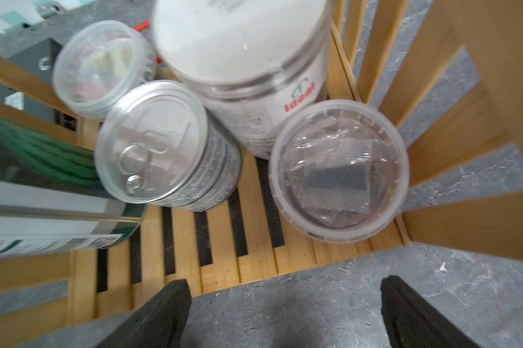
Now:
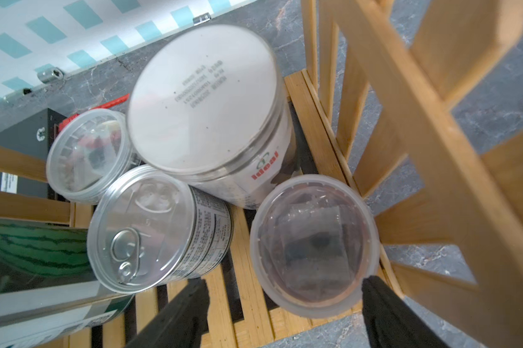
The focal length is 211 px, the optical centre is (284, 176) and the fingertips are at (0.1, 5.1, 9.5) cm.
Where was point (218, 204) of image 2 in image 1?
[230, 140]
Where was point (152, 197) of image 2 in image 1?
[164, 115]
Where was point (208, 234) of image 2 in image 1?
[219, 160]
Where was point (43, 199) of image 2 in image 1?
[49, 122]
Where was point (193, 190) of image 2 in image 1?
[208, 114]
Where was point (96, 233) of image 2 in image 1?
[105, 144]
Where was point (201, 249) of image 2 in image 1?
[211, 174]
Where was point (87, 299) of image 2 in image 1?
[94, 214]
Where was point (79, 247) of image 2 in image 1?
[87, 162]
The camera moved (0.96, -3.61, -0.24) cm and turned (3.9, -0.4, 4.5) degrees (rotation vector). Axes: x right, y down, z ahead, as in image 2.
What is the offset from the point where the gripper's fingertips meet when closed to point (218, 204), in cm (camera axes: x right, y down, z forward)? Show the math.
Same point in image 1: (230, 140)
Lens distortion: small, but non-square pixels can throw off triangulation
Estimated depth ≈ 17.5 cm
Right of the camera = (x − centre x) × depth / focal length = (218 − 284) × 17.5 / 211 = -5.5 cm
Down from the camera = (y − centre y) × depth / focal length = (204 − 176) × 17.5 / 211 = 2.3 cm
From the fingertips = (right, down, depth) − fingertips = (-5.5, 2.3, 17.5) − (0.1, 5.1, 9.5) = (-5.6, -2.8, 8.0) cm
Between the fingers? no
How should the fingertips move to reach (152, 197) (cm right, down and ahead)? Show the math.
Same point in image 1: (164, 115)
Lens distortion: small, but non-square pixels can throw off triangulation
Estimated depth ≈ 14.3 cm
Right of the camera = (x − centre x) × depth / focal length = (152 − 284) × 14.3 / 211 = -8.9 cm
Down from the camera = (y − centre y) × depth / focal length = (197 − 176) × 14.3 / 211 = 1.4 cm
From the fingertips = (right, down, depth) − fingertips = (-8.9, 1.4, 14.3) − (0.1, 5.1, 9.5) = (-9.0, -3.7, 4.8) cm
Between the fingers? no
